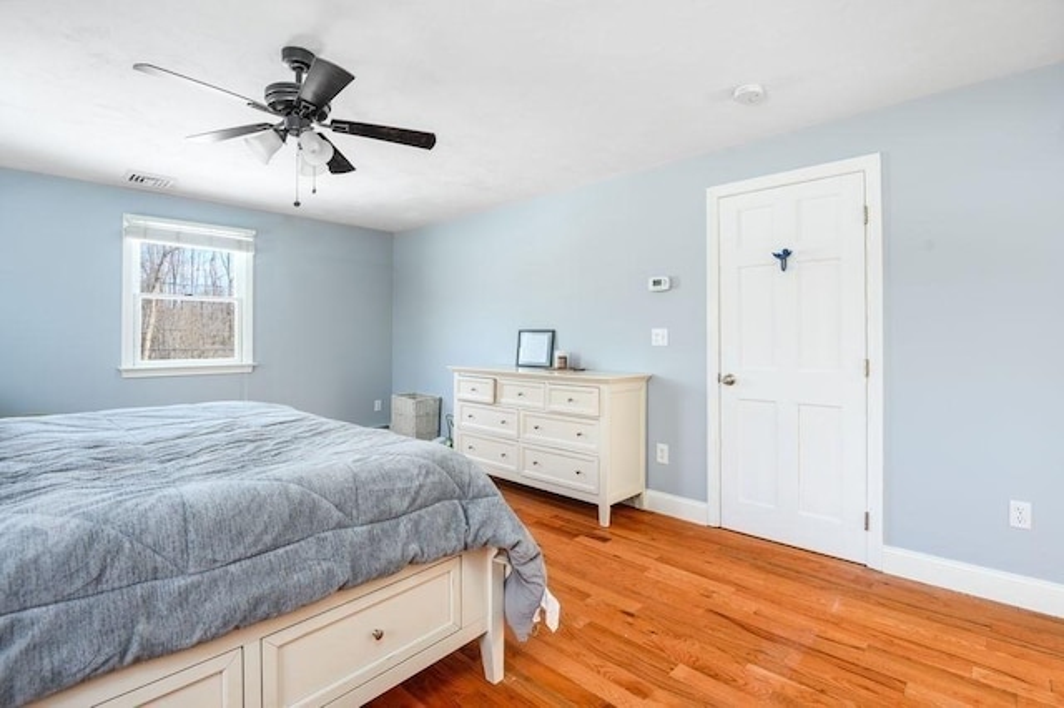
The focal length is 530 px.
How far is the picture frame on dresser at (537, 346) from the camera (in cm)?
413.3
